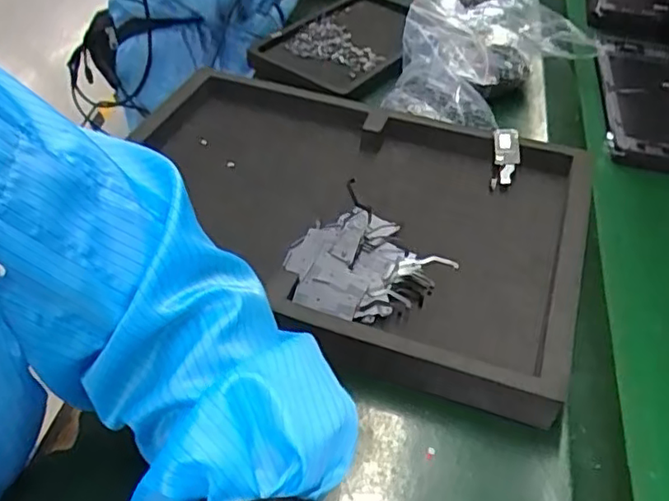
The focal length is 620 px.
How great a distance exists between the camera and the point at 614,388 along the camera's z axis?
0.469 m

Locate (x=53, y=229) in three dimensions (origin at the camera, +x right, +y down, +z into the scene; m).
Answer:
(-0.121, -0.009, 0.268)

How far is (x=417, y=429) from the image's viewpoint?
430 millimetres

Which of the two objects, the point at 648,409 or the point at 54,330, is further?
the point at 648,409

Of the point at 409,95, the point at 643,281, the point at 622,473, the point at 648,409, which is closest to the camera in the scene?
the point at 622,473

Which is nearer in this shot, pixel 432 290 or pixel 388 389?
pixel 388 389

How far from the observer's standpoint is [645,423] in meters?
0.455

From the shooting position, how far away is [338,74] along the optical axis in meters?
0.724

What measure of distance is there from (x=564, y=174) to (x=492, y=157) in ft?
0.229

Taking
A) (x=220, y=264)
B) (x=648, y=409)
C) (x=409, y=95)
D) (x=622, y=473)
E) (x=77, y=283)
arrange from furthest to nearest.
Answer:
(x=409, y=95)
(x=648, y=409)
(x=622, y=473)
(x=220, y=264)
(x=77, y=283)

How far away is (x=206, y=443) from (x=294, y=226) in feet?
1.020

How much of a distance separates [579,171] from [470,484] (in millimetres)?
326

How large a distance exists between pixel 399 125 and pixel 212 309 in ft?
1.235

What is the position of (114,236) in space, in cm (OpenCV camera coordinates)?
(-10.6, -0.7, 29.8)

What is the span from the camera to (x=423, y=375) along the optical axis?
17.24 inches

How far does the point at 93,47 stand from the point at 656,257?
3.102 ft

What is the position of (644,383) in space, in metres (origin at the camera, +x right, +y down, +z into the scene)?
(0.240, 0.103, 0.480)

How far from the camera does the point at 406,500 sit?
396 millimetres

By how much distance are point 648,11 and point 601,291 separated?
22.79 inches

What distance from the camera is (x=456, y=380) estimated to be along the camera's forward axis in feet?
1.401

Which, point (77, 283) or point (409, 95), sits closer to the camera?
point (77, 283)

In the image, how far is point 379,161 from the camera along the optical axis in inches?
24.33

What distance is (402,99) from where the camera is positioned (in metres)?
0.663
